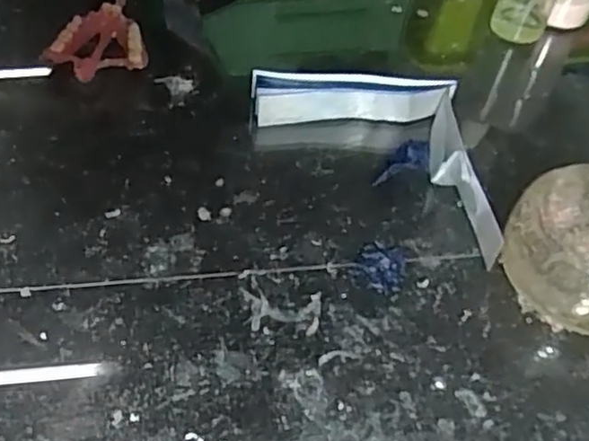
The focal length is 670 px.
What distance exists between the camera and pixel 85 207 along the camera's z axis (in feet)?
1.123

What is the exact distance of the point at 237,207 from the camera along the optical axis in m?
0.354

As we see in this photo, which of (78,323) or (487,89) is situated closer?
(78,323)

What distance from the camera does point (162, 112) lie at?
39.2 centimetres

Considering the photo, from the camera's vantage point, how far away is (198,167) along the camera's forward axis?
1.207 ft

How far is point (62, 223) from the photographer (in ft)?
1.095

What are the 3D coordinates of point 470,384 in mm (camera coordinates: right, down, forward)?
(75, 70, 308)

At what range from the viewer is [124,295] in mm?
315

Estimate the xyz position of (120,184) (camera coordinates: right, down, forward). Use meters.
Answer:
(-0.094, -0.019, 0.353)

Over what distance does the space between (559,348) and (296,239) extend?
0.128m

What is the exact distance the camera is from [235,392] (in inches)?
11.52

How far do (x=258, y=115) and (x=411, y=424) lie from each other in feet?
0.610

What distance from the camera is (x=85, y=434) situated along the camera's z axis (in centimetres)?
27.2

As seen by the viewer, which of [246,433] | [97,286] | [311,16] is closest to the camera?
[246,433]

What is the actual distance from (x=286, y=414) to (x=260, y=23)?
31.5cm

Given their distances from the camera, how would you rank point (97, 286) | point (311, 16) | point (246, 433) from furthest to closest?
point (311, 16), point (97, 286), point (246, 433)

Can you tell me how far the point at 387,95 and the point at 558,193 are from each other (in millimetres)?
109

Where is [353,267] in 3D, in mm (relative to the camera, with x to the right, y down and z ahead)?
(28, 22, 339)

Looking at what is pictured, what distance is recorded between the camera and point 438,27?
51.7 centimetres

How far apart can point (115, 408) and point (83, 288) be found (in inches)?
2.47

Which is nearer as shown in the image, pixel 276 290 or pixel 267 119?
pixel 276 290

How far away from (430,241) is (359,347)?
0.074 m
